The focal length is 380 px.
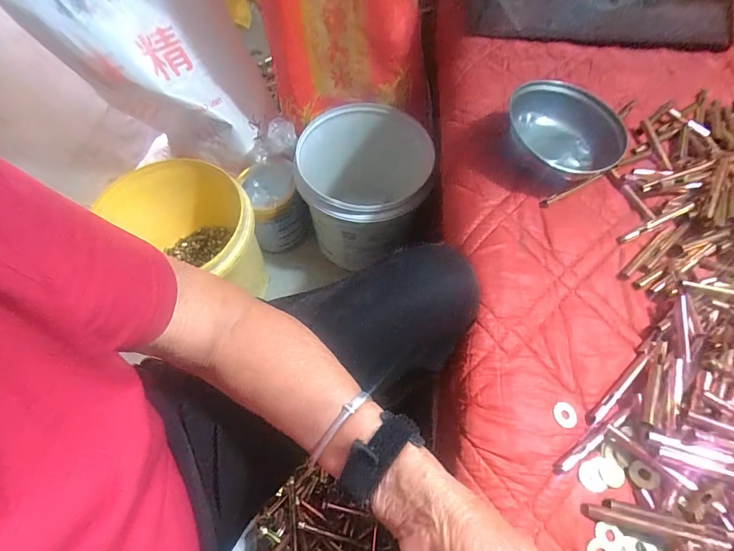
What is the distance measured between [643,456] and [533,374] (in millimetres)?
103

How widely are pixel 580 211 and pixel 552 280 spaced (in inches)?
3.91

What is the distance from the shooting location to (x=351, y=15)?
2.219ft

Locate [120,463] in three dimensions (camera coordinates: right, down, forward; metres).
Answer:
(-0.150, 0.115, 0.233)

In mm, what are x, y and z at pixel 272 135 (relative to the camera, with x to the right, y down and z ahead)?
(-213, -318, 868)

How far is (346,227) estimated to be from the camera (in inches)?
29.04

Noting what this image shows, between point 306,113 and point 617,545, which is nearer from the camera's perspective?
point 617,545

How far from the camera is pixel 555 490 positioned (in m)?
0.320

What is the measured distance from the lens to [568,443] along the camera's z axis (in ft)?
1.093

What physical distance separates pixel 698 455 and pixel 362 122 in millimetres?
761

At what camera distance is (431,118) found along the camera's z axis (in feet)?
2.931

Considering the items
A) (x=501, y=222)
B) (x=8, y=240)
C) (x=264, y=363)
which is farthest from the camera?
(x=501, y=222)

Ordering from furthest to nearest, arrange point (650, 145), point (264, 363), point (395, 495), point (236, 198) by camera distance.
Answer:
point (236, 198)
point (650, 145)
point (264, 363)
point (395, 495)

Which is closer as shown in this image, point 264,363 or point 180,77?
point 264,363

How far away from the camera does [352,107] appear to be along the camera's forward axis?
0.775 meters

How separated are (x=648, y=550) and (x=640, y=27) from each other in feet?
2.048

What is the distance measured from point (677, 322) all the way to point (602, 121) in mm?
242

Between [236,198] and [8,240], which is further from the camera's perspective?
[236,198]

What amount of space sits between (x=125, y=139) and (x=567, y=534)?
143.2cm

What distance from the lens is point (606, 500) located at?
31.5 centimetres

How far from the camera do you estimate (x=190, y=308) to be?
0.281 meters

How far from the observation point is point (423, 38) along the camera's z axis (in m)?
0.665

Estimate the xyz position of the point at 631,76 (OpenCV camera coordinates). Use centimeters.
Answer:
(37.1, -27.9, 53.8)
